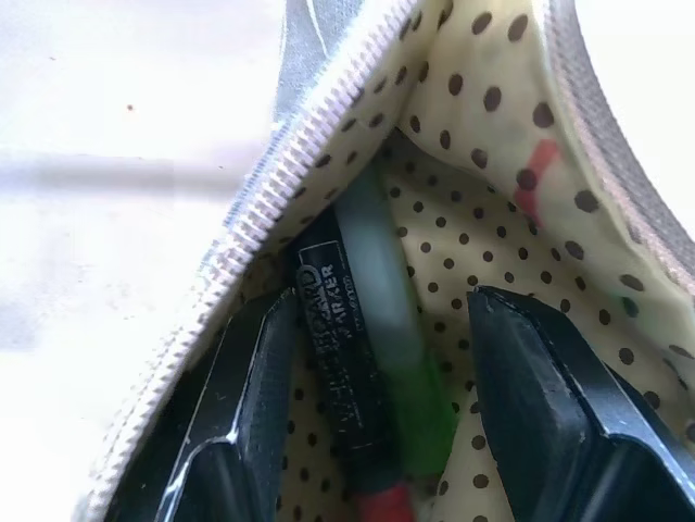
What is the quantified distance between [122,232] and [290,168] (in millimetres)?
68

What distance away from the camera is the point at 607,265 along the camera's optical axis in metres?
0.07

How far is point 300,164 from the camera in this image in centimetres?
6.3

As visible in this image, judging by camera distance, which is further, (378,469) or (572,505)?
(378,469)

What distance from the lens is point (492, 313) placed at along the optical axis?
82 mm

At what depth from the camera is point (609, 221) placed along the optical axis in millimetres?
65

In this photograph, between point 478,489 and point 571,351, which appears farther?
point 478,489

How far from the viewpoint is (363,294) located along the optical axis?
11.0 cm

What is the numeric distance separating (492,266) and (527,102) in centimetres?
5.4

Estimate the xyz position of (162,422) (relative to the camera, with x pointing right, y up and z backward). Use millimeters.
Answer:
(-25, -23, -60)

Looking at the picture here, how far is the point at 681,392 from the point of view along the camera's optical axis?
0.247 ft

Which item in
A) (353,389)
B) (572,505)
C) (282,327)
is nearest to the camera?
(572,505)

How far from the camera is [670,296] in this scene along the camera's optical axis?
0.210ft

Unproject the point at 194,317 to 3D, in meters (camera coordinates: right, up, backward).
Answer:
(-0.021, -0.008, -0.062)

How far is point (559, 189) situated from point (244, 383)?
5.8 cm

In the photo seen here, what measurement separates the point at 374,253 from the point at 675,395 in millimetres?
67

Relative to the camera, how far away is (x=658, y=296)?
66mm

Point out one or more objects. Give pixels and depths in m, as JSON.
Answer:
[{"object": "markers", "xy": [369, 327], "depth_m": 0.111}]
